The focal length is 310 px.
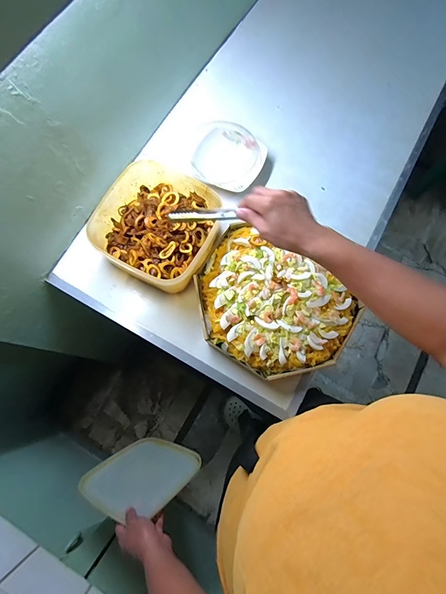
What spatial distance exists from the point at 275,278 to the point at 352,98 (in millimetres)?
578

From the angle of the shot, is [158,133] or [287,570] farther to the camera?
[158,133]

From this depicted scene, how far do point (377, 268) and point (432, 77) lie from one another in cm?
78.2

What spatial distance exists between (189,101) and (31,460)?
1.181m

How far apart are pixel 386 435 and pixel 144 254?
499 mm

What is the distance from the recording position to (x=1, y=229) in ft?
1.582

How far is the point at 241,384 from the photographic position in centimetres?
58.1

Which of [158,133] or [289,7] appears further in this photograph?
[289,7]

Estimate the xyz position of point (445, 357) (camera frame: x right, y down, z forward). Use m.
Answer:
(0.259, 0.070, 0.357)

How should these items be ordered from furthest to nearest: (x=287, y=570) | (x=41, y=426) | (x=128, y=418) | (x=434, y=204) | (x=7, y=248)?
(x=434, y=204) → (x=128, y=418) → (x=41, y=426) → (x=7, y=248) → (x=287, y=570)

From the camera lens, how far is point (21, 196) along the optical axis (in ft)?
1.582

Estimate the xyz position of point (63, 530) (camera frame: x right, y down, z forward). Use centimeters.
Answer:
(-46.5, 68.2, 89.5)

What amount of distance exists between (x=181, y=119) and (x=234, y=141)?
181mm

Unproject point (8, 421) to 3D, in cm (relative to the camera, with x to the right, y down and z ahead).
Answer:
(-70.7, 41.2, 101.1)

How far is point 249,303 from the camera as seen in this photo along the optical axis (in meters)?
0.571

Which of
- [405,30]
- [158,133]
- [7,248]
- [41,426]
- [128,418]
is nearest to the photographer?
[7,248]

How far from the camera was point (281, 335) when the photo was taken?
557 mm

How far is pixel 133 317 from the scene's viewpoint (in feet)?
2.002

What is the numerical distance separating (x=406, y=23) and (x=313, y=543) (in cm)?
130.3

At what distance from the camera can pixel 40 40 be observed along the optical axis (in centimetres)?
40.0

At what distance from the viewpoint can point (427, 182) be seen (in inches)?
59.05

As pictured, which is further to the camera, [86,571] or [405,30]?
[405,30]

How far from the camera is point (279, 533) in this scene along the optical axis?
0.222 meters
